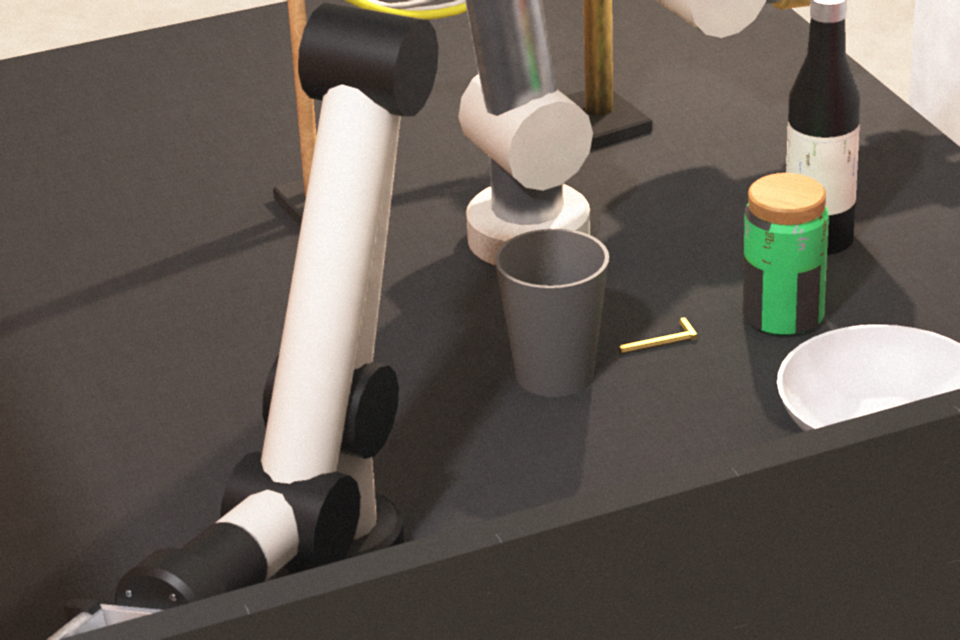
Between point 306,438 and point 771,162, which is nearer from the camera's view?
point 306,438

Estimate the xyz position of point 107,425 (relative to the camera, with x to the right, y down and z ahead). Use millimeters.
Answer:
(-294, 83, 1949)

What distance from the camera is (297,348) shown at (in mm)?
1652

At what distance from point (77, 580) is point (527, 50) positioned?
1.896 ft

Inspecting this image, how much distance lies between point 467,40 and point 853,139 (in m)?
0.551

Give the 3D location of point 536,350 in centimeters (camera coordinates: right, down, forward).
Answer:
(4.4, 2.4, 193.1)

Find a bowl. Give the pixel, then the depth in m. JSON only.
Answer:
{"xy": [865, 372], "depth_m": 1.947}

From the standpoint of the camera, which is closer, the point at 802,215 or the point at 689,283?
the point at 802,215

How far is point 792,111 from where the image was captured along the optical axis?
2069mm

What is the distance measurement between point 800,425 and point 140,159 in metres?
0.760

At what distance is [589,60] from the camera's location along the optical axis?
90.26 inches

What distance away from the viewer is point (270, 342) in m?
2.041

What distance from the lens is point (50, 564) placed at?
1.803m

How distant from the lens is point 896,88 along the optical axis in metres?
3.852

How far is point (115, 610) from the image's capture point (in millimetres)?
1557

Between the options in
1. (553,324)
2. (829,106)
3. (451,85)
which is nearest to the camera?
(553,324)

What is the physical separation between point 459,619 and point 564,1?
1.432 meters

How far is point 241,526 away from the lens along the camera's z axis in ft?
5.287

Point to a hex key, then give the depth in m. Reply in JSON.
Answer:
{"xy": [662, 340], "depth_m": 2.011}
